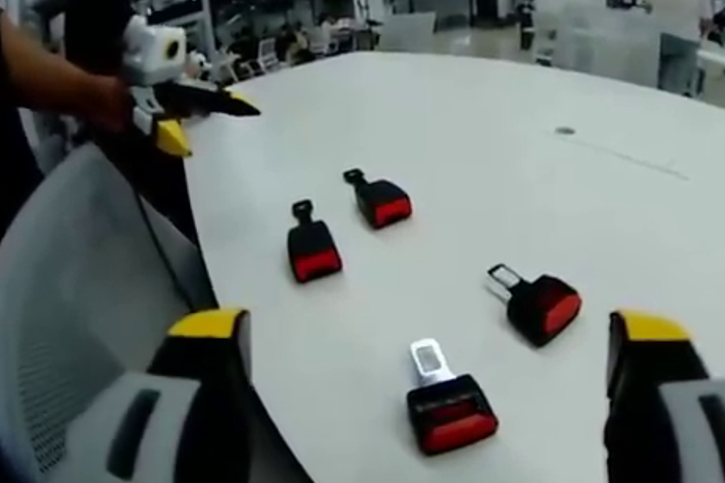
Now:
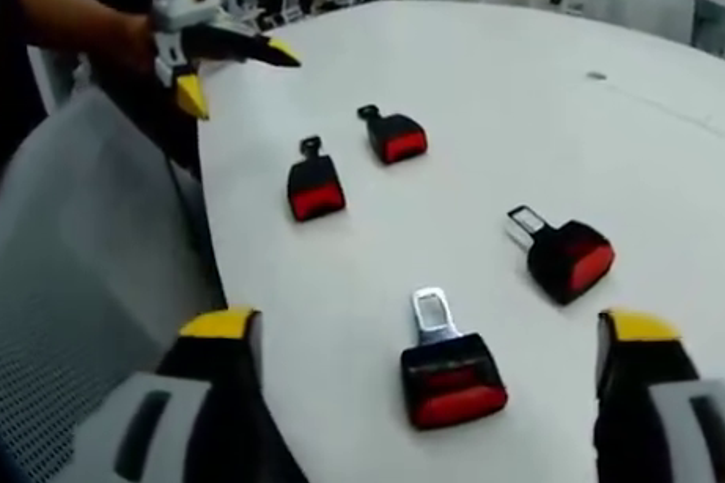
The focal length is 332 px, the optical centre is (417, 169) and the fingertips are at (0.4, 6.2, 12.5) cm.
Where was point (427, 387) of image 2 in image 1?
[431, 420]
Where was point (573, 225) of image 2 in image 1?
[545, 279]
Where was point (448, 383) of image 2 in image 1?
[448, 415]
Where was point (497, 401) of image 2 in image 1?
[490, 427]
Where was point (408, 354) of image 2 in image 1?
[412, 394]
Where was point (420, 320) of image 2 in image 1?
[419, 367]
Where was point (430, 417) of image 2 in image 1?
[435, 444]
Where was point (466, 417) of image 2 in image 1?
[465, 442]
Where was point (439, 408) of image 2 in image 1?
[442, 436]
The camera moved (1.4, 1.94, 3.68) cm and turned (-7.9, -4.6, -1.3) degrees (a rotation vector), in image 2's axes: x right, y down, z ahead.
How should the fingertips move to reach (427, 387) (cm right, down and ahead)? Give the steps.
Match in image 1: (431, 420)
Lens distortion: too large to triangulate
Estimated depth ≈ 13.9 cm
Right of the camera ≈ 0.5 cm
Down from the camera ≈ 10.8 cm
From the fingertips = (right, down, depth) - fingertips = (0.5, 10.8, 13.9) - (0.4, 6.2, 12.5) = (0.1, 4.6, 1.4) cm
Would closing now pinch that exact spot? no
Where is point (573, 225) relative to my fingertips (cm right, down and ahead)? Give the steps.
Match in image 1: (545, 279)
Lens distortion: too large to triangulate
Estimated depth ≈ 21.4 cm
Right of the camera ≈ 11.0 cm
Down from the camera ≈ 4.0 cm
From the fingertips = (right, down, depth) - fingertips = (11.0, 4.0, 21.4) - (0.4, 6.2, 12.5) = (10.6, -2.2, 8.9) cm
Would closing now pinch that exact spot? no
